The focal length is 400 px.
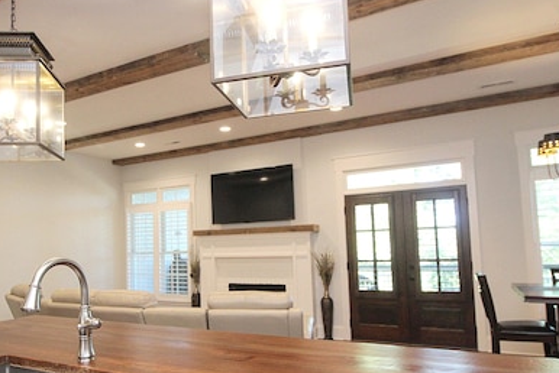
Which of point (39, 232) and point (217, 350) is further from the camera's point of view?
point (39, 232)

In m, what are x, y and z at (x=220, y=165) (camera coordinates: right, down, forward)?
(-1.02, -0.34, 6.69)

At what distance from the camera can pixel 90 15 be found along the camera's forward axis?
2.83 m

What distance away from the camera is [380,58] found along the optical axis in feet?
13.0

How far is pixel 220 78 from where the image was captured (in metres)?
1.27

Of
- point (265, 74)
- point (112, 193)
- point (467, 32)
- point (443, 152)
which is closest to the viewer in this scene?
point (265, 74)

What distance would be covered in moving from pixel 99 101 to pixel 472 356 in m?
4.37

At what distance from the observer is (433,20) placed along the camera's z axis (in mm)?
3395

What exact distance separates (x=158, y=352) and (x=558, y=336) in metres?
3.30

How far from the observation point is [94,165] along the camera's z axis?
6.90m

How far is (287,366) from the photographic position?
1252mm

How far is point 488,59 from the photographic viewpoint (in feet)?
13.2

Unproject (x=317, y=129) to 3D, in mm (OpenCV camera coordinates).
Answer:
(517, -808, 6028)

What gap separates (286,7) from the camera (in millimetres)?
1280

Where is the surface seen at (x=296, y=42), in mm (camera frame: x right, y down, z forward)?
(41, -434, 1279)

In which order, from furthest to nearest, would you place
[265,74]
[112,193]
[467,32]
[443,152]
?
[112,193], [443,152], [467,32], [265,74]

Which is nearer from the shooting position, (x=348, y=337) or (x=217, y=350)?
(x=217, y=350)

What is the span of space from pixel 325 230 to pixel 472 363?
15.2 ft

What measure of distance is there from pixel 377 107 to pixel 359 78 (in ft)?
3.60

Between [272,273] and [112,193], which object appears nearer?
[272,273]

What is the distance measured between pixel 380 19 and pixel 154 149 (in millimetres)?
4580

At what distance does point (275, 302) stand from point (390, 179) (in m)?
3.17

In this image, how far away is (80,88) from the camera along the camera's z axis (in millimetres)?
3842
